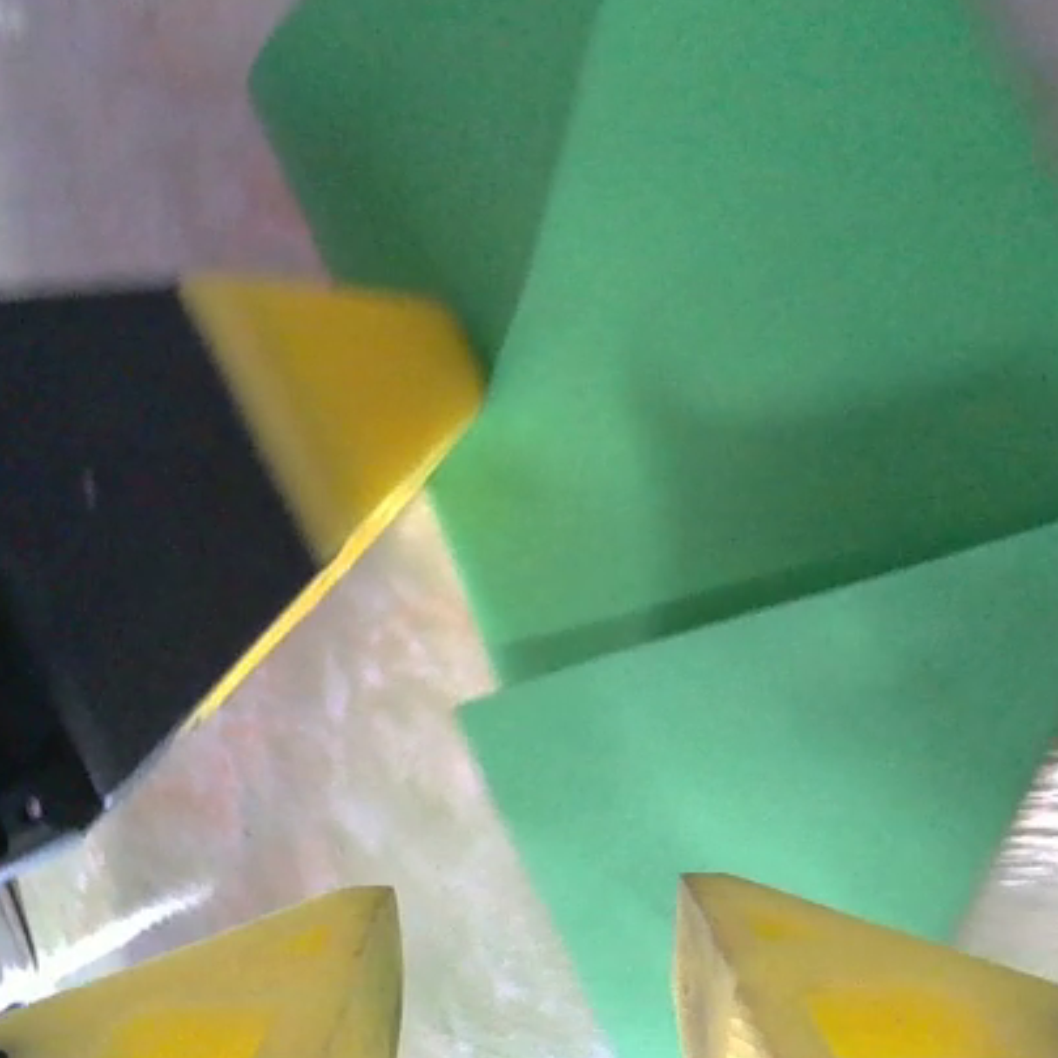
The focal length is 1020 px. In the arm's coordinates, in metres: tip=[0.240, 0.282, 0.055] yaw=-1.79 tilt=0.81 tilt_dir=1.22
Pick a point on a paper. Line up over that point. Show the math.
Paper: at (837, 748)
Where the gripper would land: (797, 745)
Error right in the image ≈ 0.005 m
Error up in the image ≈ 0.002 m
Image right, in the arm's axes = (cos(yaw), sin(yaw)) = (cos(-1.79), sin(-1.79)) = (-0.217, -0.976)
Image up, in the arm's axes = (-sin(yaw), cos(yaw)) = (0.976, -0.217)
Move = error right × image right + error up × image up = 0.005 × (-0.217, -0.976) + 0.002 × (0.976, -0.217) = (0.001, -0.005) m
Target = tip + move = (0.240, 0.282) + (0.001, -0.005) = (0.241, 0.277) m
Length of the move = √(0.001² + (-0.005)²) = 0.005 m
Lined up before moving (within 0.02 m)? 0.005 < 0.02, so yes
